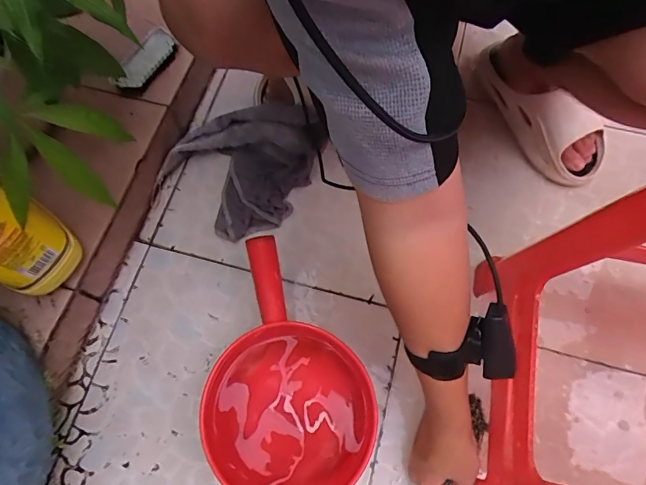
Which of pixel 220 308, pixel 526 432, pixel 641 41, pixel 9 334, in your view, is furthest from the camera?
pixel 220 308

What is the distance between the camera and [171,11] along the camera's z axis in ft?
1.205

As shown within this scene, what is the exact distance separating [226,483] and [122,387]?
225mm

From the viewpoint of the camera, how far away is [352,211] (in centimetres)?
69.7

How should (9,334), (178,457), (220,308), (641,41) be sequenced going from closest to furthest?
(641,41) → (9,334) → (178,457) → (220,308)

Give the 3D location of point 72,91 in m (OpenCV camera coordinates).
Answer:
(-0.284, -0.171, 0.502)

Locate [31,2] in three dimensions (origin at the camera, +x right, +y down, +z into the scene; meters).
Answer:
(-0.261, -0.214, 0.396)

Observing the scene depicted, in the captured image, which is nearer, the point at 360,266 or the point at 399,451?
the point at 399,451

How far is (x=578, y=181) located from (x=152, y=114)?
2.160 feet

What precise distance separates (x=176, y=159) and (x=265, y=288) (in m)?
0.310

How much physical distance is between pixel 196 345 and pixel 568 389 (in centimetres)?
51.5

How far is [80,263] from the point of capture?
1.855 feet

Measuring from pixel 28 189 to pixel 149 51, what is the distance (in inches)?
12.16

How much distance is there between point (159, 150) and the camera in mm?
677

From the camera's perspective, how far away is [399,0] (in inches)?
8.58

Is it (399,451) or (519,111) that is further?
(519,111)

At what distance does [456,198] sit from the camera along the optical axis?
0.357 metres

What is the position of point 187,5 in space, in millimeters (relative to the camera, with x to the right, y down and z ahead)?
(-107, -187, 349)

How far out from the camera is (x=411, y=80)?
25.8 centimetres

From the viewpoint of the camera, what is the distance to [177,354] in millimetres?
613

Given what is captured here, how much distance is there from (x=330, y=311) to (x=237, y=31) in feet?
1.290

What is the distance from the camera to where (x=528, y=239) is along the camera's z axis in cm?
65.5
